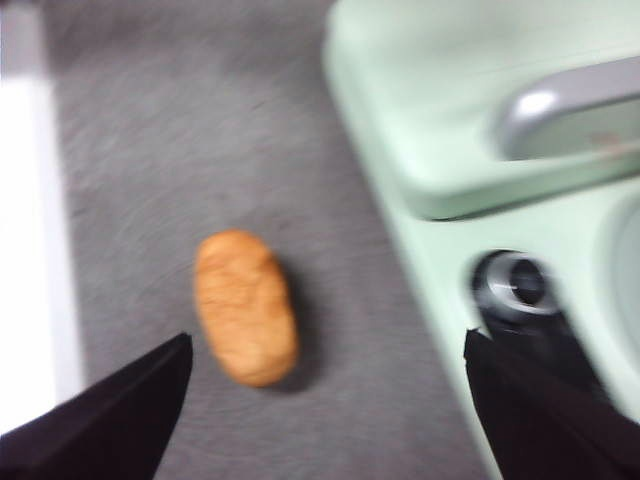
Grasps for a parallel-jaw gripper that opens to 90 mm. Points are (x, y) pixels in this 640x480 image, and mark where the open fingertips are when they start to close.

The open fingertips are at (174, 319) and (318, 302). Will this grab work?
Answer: Yes

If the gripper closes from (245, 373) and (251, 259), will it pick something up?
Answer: No

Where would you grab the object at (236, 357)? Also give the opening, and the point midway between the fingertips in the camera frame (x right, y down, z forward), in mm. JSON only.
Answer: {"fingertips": [[189, 328], [305, 298]], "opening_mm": 72, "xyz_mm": [-49, 47, 281]}

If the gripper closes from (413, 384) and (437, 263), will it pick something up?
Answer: No

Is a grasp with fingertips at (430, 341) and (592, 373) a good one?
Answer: No

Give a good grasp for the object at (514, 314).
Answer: [[467, 242], [554, 337]]

